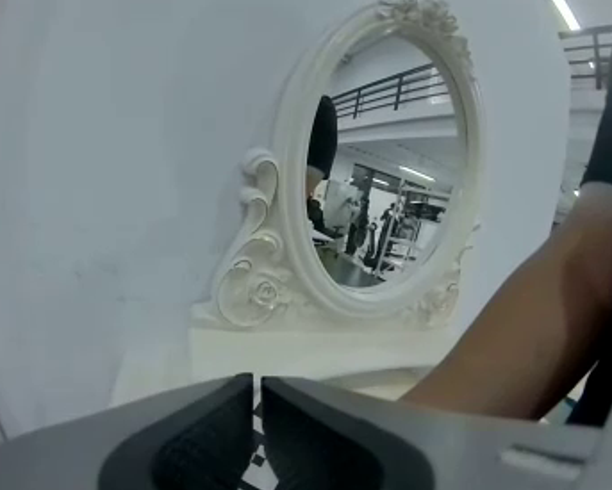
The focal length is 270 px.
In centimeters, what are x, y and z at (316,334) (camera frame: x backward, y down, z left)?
(-57.5, 19.4, -2.7)

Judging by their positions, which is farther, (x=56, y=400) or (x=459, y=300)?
(x=459, y=300)

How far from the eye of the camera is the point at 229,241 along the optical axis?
46.9 centimetres

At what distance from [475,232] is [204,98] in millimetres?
737

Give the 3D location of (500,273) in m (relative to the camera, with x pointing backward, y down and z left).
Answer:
(-0.844, 0.094, -0.659)

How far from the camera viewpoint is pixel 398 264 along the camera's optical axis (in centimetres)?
67.8

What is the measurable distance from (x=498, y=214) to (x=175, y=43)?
0.906 meters

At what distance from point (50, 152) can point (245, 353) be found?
19.04 inches

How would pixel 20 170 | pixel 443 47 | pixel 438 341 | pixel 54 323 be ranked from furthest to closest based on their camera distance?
pixel 438 341, pixel 443 47, pixel 54 323, pixel 20 170

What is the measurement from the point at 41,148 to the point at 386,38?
66.8 centimetres

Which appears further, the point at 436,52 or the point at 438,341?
the point at 438,341

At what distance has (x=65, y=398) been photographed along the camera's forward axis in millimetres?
398

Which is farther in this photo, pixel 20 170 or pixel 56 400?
pixel 56 400

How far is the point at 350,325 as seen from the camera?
61.1cm

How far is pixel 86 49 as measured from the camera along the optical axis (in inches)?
10.98

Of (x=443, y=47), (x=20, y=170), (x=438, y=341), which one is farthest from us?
(x=438, y=341)

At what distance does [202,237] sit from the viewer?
448 mm

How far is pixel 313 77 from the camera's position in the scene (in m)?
0.407

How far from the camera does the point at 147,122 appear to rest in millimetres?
357

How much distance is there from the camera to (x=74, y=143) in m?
0.314

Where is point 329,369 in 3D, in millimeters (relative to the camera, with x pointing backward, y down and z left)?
(-472, 227, -48)

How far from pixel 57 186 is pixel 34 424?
0.608m

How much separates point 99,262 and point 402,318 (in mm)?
697
